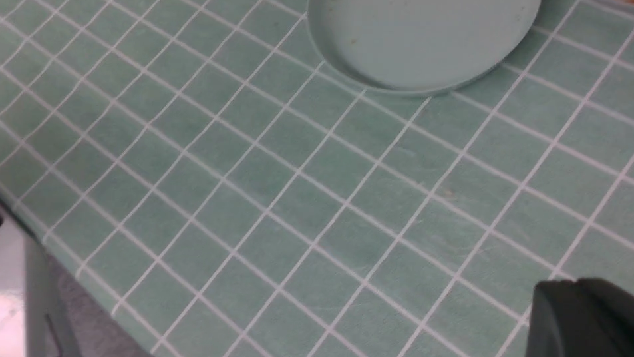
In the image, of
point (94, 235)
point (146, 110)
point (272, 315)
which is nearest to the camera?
point (272, 315)

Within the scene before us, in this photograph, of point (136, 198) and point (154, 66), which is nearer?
point (136, 198)

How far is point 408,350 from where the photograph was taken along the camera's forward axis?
0.39m

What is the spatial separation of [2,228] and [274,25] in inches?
11.72

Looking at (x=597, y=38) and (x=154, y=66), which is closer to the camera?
(x=597, y=38)

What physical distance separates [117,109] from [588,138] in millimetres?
400

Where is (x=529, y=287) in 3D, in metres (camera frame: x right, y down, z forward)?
(0.137, 0.070, 0.387)

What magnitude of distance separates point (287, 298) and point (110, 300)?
0.481 ft

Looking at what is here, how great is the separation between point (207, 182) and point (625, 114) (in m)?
0.32

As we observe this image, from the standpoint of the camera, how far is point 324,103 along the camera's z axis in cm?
49.5

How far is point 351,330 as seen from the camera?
1.341 feet

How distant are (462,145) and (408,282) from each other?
0.11 metres

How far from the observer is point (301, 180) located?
1.545 feet

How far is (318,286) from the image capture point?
1.407 feet

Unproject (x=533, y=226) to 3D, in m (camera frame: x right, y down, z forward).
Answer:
(0.146, 0.032, 0.403)

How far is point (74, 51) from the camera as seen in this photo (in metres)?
0.61

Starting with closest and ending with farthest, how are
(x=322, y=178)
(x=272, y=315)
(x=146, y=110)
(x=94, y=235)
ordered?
(x=272, y=315)
(x=322, y=178)
(x=94, y=235)
(x=146, y=110)

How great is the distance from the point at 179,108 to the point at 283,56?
0.337 ft

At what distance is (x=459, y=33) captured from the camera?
48.3 cm

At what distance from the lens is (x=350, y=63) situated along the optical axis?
0.50 m

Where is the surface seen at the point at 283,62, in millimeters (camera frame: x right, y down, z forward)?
(-29, -101, 527)

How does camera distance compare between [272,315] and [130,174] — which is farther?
[130,174]

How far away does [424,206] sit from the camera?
0.43m
